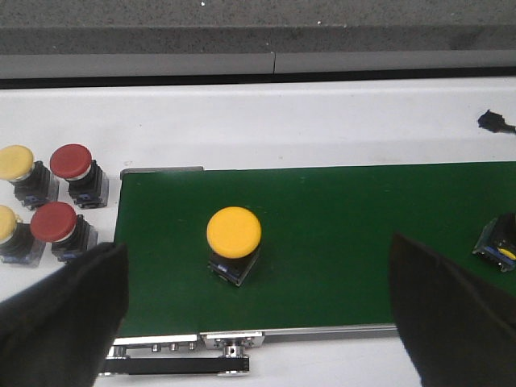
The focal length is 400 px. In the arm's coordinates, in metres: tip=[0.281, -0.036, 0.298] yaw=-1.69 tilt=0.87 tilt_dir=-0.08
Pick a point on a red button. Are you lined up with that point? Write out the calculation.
Red button: at (54, 219)
Where the gripper would land, going straight down: (260, 366)
Gap right in the picture ≈ -0.181 m
Gap up in the picture ≈ 0.108 m
Picture right, in the arm's axes = (cos(yaw), sin(yaw)) = (cos(-1.69), sin(-1.69)) = (-0.119, -0.993)
Picture up, in the arm's axes = (-sin(yaw), cos(yaw)) = (0.993, -0.119)
Move = gap right * picture right + gap up * picture up = -0.181 * (-0.119, -0.993) + 0.108 * (0.993, -0.119) = (0.129, 0.167) m
New position = tip + move = (0.281, -0.036) + (0.129, 0.167) = (0.410, 0.131) m
Distance to move = sqrt(0.129^2 + 0.167^2) = 0.211 m
Lined up (within 0.02 m)? 0.211 >= 0.02, so no
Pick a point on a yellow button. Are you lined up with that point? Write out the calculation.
Yellow button: at (234, 231)
Where the gripper would land, going straight down: (260, 366)
Gap right in the picture ≈ -0.019 m
Gap up in the picture ≈ 0.078 m
Picture right, in the arm's axes = (cos(yaw), sin(yaw)) = (cos(-1.69), sin(-1.69)) = (-0.119, -0.993)
Picture up, in the arm's axes = (-sin(yaw), cos(yaw)) = (0.993, -0.119)
Move = gap right * picture right + gap up * picture up = -0.019 * (-0.119, -0.993) + 0.078 * (0.993, -0.119) = (0.080, 0.010) m
New position = tip + move = (0.281, -0.036) + (0.080, 0.010) = (0.361, -0.026) m
Distance to move = sqrt(0.080^2 + 0.010^2) = 0.081 m
Lined up (within 0.02 m)? 0.081 >= 0.02, so no
